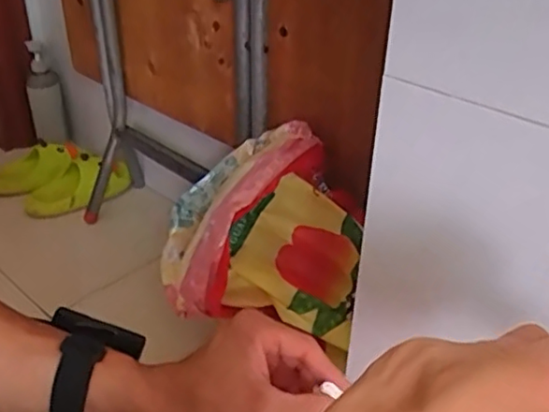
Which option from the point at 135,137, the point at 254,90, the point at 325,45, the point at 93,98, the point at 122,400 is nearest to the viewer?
the point at 122,400

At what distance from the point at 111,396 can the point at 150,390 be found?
0.024 m

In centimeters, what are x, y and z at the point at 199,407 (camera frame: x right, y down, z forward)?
(-4.7, 12.7, 39.0)

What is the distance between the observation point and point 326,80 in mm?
803

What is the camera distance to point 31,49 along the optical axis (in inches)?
53.67

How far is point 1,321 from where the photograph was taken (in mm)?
393

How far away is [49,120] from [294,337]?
1.192 metres

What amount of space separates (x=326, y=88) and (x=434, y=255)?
446mm

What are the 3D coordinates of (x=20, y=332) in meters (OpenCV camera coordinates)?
(-0.162, 0.081, 0.395)

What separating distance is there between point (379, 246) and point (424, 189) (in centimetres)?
6.3

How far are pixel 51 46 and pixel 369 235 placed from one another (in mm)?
1158

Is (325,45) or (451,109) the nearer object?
(451,109)

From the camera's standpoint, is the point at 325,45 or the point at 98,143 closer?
the point at 325,45

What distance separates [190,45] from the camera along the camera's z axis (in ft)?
3.193

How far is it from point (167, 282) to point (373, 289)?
442mm

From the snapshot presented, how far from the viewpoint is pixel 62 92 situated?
142.0 centimetres

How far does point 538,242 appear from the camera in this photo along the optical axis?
34.7 centimetres

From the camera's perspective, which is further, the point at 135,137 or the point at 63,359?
the point at 135,137

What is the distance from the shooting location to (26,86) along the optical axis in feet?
4.549

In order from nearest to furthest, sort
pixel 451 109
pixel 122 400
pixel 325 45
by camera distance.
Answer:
1. pixel 451 109
2. pixel 122 400
3. pixel 325 45

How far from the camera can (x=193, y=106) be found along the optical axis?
102.6 centimetres

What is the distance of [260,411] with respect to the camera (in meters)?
0.389

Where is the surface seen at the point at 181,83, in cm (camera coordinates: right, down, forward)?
(-15.3, -20.2, 102.7)
